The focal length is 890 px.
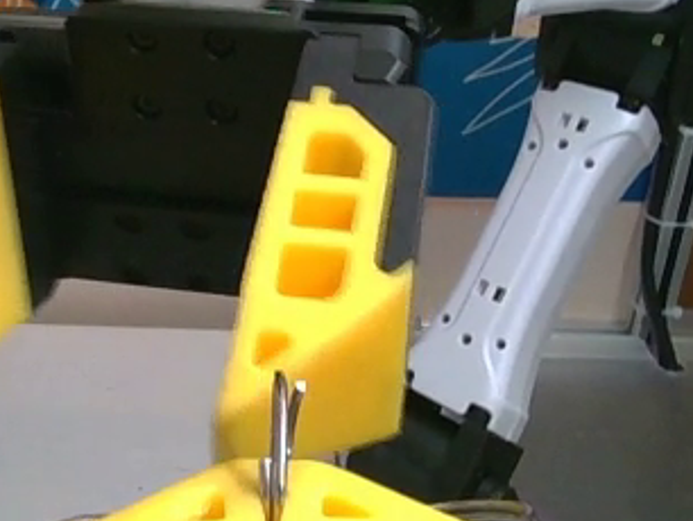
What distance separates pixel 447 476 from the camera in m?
0.471

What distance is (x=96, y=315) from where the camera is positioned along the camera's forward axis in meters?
0.818

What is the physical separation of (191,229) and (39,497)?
0.481m

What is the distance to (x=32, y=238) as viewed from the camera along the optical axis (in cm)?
18.9

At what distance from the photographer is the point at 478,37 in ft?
0.962

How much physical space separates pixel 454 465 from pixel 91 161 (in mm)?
325

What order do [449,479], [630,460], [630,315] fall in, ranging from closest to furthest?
[449,479] → [630,460] → [630,315]

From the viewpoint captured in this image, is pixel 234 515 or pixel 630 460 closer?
pixel 234 515

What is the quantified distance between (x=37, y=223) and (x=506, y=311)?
1.075ft

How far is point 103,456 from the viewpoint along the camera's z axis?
65.2cm

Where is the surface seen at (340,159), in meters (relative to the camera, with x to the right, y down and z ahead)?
(-0.001, -0.018, 0.155)

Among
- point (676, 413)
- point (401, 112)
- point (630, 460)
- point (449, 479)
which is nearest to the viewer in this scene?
point (401, 112)

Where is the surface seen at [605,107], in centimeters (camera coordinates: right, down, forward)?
(13.3, -8.0, 46.9)

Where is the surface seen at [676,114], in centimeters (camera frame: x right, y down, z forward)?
(17.4, -7.8, 48.5)

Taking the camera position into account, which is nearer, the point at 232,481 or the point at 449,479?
the point at 232,481

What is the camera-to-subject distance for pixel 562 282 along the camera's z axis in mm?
491

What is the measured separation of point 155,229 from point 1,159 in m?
0.040

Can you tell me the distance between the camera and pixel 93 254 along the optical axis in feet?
0.670

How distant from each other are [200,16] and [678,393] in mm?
699

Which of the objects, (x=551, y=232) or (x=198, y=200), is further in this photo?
(x=551, y=232)

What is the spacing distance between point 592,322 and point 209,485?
0.813 metres

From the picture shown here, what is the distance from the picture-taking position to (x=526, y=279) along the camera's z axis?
480 mm

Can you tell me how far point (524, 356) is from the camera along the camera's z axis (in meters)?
0.486
